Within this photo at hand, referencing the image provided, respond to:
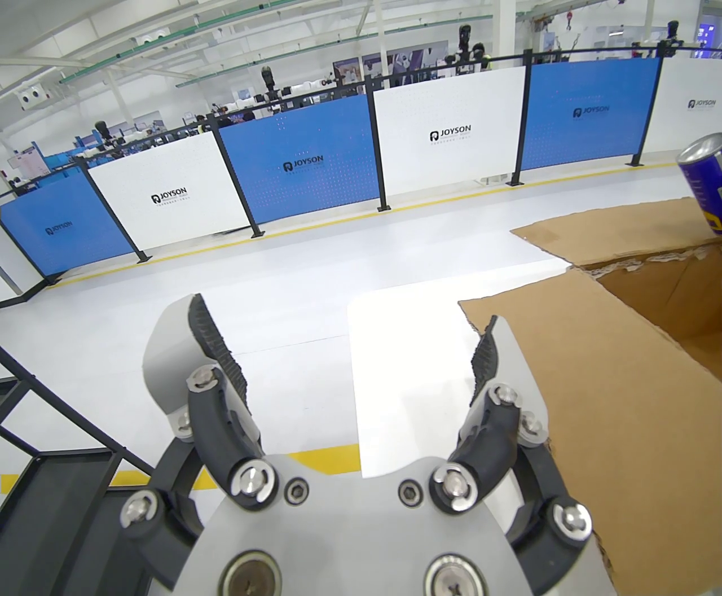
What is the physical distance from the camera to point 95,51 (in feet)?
15.94

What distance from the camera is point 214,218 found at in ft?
9.29

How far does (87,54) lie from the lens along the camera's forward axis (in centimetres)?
485.1

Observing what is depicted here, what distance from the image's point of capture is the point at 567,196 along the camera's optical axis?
2457 millimetres

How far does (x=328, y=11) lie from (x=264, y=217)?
5.56 m

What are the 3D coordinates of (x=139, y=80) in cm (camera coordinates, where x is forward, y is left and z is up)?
(529.3, 451.1, 478.4)

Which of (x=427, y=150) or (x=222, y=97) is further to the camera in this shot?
(x=222, y=97)

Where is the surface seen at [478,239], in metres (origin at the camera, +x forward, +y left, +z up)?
(2.071, -0.982, 0.504)

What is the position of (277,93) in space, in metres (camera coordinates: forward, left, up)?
(4.020, 1.136, 3.250)

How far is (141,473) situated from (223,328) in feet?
2.77

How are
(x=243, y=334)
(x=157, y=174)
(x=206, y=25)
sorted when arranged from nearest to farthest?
1. (x=243, y=334)
2. (x=157, y=174)
3. (x=206, y=25)

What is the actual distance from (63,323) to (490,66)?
175.66 inches

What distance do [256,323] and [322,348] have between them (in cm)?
51.7

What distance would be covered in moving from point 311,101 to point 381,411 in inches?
124.83

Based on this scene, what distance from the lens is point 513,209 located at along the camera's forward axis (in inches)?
94.73

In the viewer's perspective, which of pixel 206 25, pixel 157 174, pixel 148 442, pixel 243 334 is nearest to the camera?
pixel 148 442

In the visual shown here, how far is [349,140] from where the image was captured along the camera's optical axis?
250.0 cm

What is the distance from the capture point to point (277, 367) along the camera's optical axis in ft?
4.47

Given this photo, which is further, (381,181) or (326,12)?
(326,12)

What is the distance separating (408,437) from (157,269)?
10.170ft

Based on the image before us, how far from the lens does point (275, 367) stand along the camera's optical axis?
1364mm

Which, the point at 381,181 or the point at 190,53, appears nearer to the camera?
the point at 381,181

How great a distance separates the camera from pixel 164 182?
259.2cm
